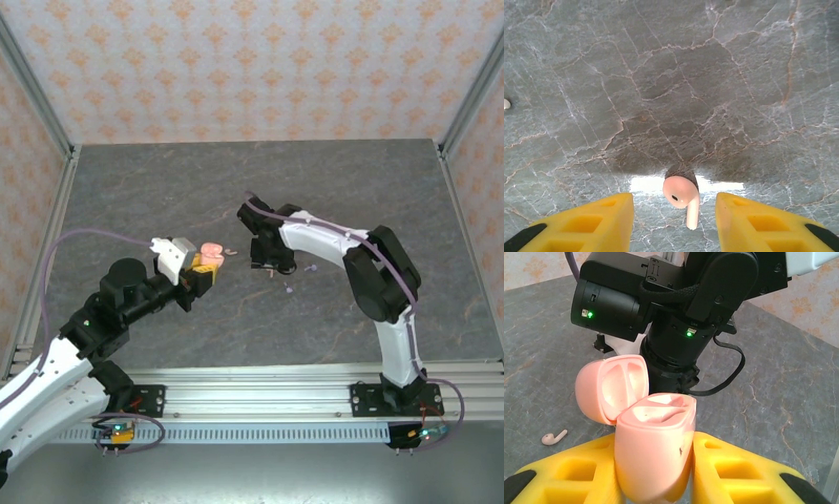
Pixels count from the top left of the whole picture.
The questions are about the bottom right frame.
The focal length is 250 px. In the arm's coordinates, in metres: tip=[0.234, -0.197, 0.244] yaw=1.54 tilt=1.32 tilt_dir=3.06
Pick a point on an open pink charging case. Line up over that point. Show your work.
Open pink charging case: at (653, 444)
Where the gripper would land: (656, 445)
Error right in the picture ~ -0.006 m
Error up in the picture ~ -0.015 m
Picture right, in the arm's axes = (cos(yaw), sin(yaw)) = (cos(1.54), sin(1.54)) = (0.031, 1.000)
Picture up, in the arm's axes = (-sin(yaw), cos(yaw)) = (-1.000, 0.031)
Move = error right * picture right + error up * picture up = -0.006 * (0.031, 1.000) + (-0.015) * (-1.000, 0.031) = (0.015, -0.006) m
New position = tip + move = (0.234, -0.197) + (0.015, -0.006) = (0.249, -0.203) m
Distance to move = sqrt(0.015**2 + (-0.006)**2) = 0.016 m
Already lined up (within 0.02 m)? 0.016 < 0.02, so yes
